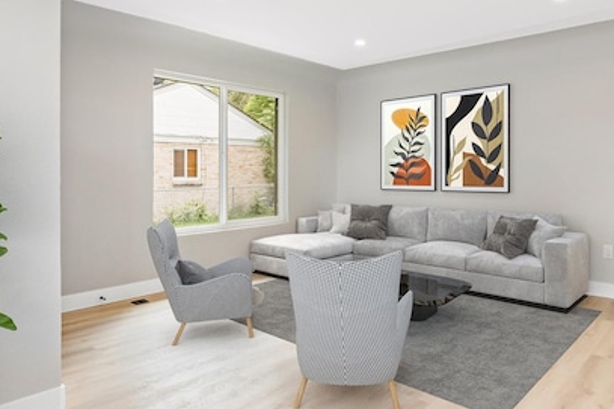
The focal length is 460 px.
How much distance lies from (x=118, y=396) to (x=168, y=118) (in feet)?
10.3

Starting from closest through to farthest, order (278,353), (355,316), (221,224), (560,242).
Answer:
(355,316) → (278,353) → (560,242) → (221,224)

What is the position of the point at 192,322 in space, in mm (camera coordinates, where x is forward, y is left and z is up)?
(3629, 865, -875)

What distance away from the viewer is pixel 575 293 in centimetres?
433

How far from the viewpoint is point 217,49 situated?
531cm

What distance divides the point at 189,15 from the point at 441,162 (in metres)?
3.53

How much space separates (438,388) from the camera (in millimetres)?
2841

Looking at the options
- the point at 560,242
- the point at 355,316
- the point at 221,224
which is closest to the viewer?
the point at 355,316

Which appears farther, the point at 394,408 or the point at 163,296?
the point at 163,296

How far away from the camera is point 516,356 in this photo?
130 inches

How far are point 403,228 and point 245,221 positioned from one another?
2.04 m

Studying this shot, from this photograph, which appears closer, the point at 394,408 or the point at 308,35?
the point at 394,408

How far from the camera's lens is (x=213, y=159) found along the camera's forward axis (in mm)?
5639

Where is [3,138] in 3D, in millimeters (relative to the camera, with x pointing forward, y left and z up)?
(2267, 1478, 332)

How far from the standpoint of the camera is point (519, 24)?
444 cm

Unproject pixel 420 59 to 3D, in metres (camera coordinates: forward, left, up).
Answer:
(5.89, -1.50, 1.93)

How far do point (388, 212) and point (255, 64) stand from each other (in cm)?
258

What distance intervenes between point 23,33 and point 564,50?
4987mm

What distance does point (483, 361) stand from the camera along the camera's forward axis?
10.5 feet

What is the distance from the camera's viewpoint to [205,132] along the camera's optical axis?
553 centimetres

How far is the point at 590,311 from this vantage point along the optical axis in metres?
4.26

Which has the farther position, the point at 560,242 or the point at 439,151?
the point at 439,151

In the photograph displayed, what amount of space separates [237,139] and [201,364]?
10.7 feet
